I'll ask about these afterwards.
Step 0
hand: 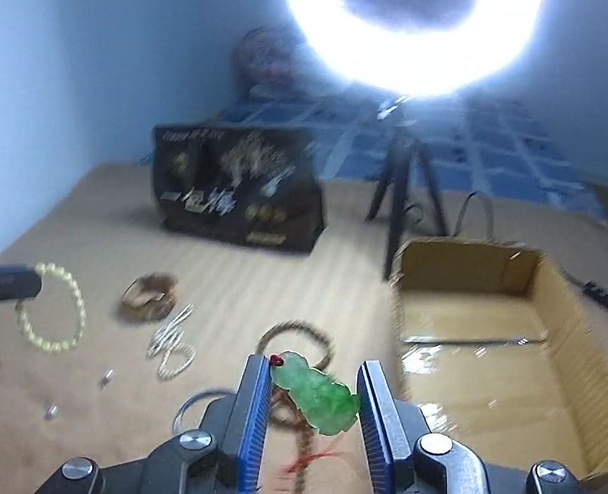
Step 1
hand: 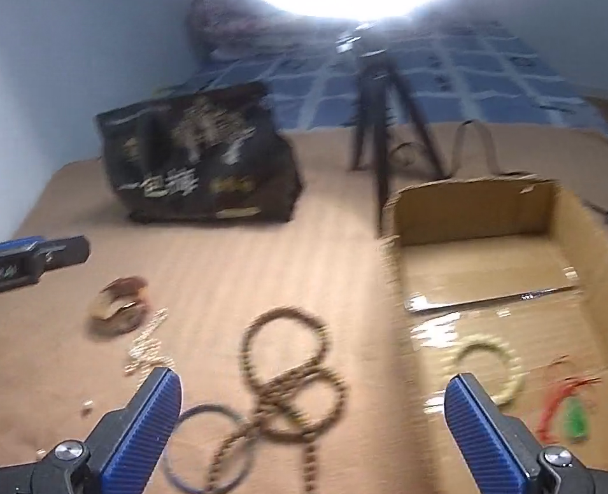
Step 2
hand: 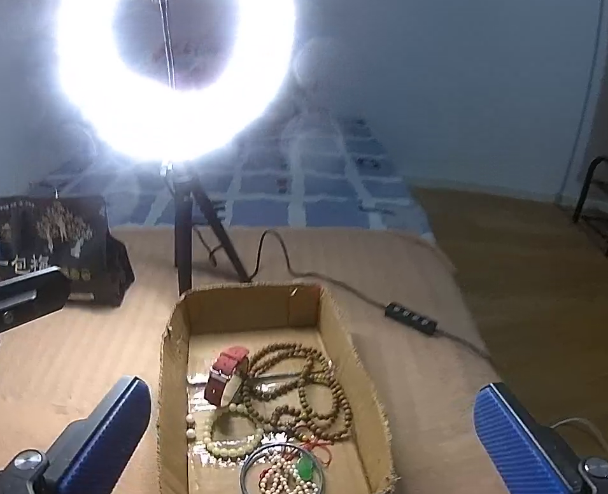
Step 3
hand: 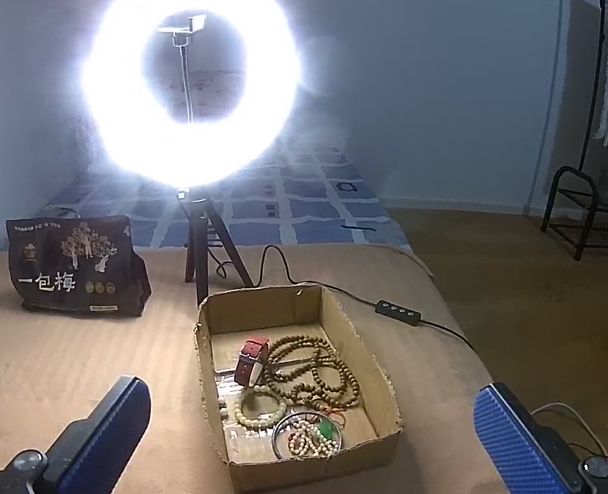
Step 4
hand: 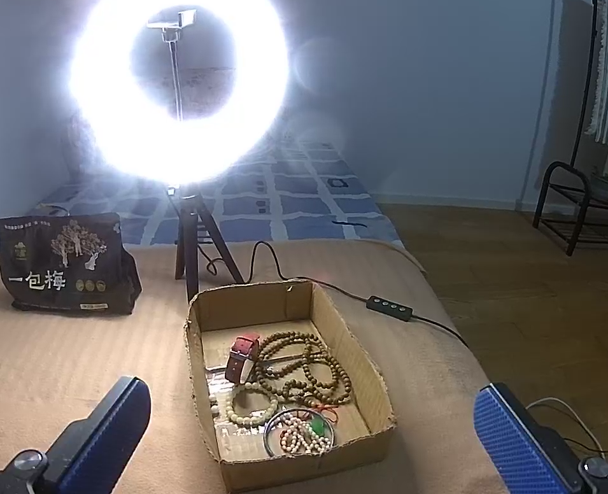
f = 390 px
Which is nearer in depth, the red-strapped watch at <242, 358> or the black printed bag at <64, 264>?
red-strapped watch
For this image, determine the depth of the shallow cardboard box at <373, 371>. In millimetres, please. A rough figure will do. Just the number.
380
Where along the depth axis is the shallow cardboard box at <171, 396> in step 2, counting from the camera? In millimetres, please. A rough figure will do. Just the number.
322
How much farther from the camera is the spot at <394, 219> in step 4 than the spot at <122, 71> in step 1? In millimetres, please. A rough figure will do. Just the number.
988
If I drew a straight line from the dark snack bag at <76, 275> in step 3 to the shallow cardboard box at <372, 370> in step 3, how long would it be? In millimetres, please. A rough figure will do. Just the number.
445
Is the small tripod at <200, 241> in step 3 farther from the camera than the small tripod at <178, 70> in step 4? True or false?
True.
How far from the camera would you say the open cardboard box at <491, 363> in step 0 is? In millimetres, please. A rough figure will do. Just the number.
325
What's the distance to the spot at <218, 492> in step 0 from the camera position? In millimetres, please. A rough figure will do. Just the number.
64
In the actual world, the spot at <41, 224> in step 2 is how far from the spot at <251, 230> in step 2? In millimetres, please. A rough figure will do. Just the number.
350
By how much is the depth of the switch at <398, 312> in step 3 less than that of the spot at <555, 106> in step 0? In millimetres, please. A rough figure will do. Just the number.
796
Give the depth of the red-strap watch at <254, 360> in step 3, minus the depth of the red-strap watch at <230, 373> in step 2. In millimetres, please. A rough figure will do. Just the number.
68
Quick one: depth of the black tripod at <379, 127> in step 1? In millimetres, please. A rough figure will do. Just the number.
355
